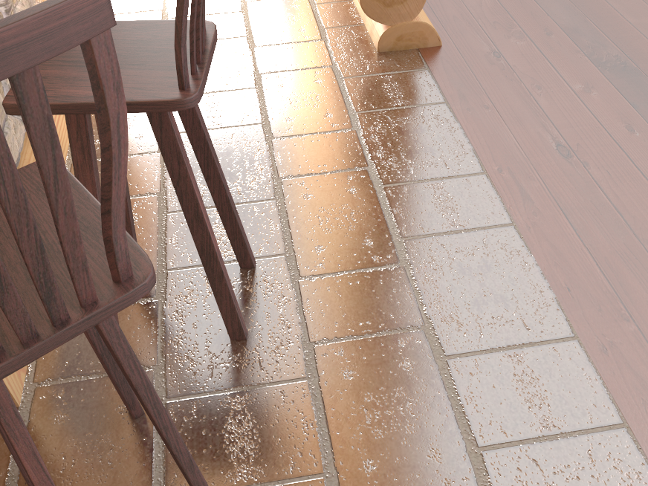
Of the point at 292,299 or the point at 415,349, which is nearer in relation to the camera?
the point at 415,349

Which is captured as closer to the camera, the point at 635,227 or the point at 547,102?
the point at 635,227

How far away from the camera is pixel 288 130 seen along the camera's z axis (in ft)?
9.23

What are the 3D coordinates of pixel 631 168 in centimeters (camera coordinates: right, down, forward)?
(119, -29, 257)

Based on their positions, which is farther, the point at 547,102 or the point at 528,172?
the point at 547,102

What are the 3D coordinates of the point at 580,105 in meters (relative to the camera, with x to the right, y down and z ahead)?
(1.12, -0.60, 2.89)

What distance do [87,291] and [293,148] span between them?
182 cm

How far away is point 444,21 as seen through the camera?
350cm

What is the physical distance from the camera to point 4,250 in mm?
1081

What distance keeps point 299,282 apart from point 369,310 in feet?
0.84

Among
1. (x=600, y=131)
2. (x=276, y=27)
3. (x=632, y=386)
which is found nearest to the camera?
(x=632, y=386)

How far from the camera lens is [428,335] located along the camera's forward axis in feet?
6.58

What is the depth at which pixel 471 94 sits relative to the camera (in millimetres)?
2985

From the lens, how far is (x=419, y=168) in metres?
2.60

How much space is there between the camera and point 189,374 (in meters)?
1.92

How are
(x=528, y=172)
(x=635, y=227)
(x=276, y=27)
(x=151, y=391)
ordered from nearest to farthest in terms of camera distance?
(x=151, y=391), (x=635, y=227), (x=528, y=172), (x=276, y=27)

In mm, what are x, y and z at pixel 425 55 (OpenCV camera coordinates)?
(497, -919, 3250)

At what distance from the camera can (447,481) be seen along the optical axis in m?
1.67

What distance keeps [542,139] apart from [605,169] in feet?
0.94

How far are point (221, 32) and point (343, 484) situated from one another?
257 centimetres

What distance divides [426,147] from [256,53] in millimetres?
1119

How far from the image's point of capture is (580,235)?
2305 millimetres

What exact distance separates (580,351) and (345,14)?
2.36 m
